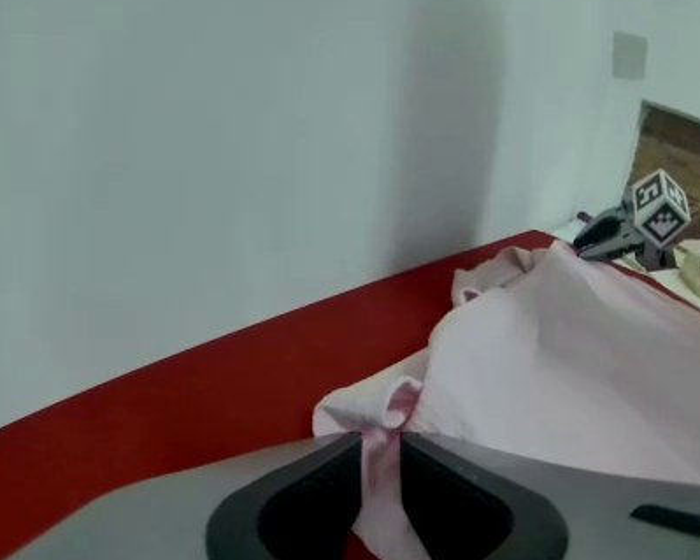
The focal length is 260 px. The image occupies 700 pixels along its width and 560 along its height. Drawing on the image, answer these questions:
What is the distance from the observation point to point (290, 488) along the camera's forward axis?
0.206 ft

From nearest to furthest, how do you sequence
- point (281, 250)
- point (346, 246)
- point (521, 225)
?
point (281, 250) < point (346, 246) < point (521, 225)

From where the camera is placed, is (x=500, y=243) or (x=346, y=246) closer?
(x=346, y=246)

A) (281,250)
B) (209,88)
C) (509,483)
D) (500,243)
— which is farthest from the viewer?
(500,243)

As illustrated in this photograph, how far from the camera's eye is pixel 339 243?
23.8cm

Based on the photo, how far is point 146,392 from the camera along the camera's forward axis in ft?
0.475

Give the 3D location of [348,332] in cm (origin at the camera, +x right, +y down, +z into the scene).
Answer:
(-0.2, 4.1, 20.7)

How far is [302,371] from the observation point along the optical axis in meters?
0.170

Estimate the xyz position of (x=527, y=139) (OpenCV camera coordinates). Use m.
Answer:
(0.308, -0.261, 0.390)

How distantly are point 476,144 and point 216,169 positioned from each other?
307 mm

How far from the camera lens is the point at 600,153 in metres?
0.832

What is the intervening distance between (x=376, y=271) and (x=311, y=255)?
0.084 m

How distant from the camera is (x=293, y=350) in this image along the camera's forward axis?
0.609 feet

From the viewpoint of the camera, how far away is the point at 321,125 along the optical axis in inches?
7.22

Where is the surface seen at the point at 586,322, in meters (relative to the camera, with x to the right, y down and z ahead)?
(0.248, 0.040, 0.213)

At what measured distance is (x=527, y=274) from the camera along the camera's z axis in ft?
0.994

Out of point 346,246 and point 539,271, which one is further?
point 539,271

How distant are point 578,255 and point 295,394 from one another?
0.486 m

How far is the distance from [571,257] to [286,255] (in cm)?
38.9

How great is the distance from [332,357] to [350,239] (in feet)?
0.363

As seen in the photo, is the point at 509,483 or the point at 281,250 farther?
the point at 281,250

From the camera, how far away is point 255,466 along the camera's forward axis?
0.074 metres

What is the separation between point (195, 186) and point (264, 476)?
15.8 centimetres
